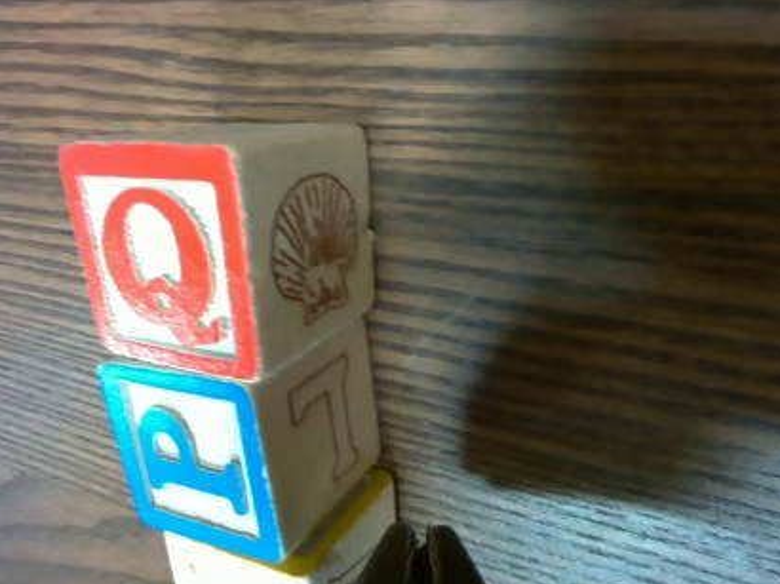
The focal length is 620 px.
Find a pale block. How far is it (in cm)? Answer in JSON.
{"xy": [244, 451], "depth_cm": 8.5}
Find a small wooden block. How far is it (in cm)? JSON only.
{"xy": [219, 214], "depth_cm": 7.1}
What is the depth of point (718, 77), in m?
0.071
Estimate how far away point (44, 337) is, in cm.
14.7
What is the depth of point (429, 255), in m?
0.095
